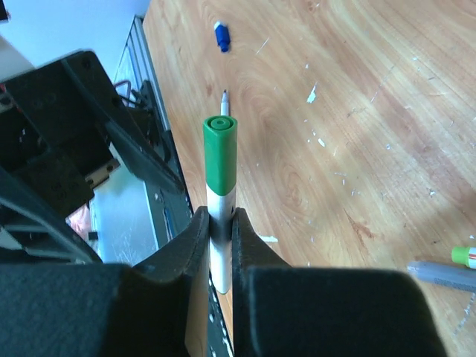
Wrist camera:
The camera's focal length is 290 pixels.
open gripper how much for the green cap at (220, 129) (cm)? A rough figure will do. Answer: 1
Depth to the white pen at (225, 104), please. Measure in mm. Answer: 339
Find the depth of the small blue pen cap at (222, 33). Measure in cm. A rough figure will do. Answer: 34
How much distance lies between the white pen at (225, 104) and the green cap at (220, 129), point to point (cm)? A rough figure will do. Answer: 25
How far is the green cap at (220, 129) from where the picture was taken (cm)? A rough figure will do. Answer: 10
